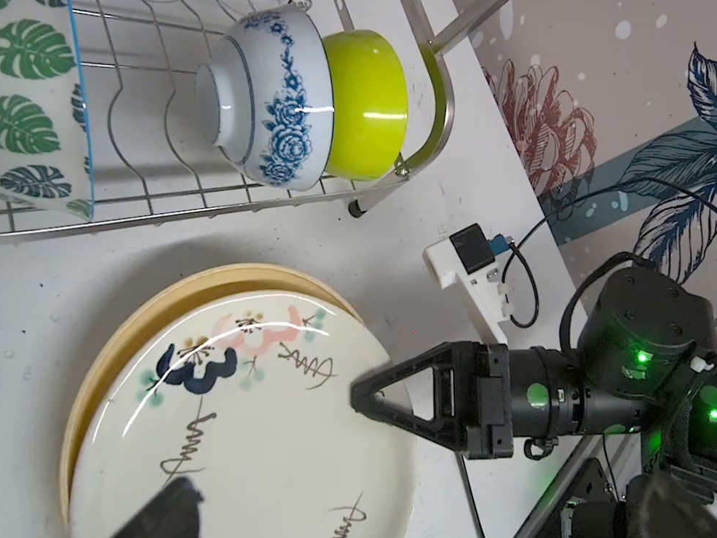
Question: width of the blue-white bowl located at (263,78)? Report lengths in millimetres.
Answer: 84 millimetres

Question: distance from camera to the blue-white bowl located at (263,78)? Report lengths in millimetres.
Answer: 287 millimetres

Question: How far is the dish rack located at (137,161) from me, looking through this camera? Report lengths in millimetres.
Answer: 355 millimetres

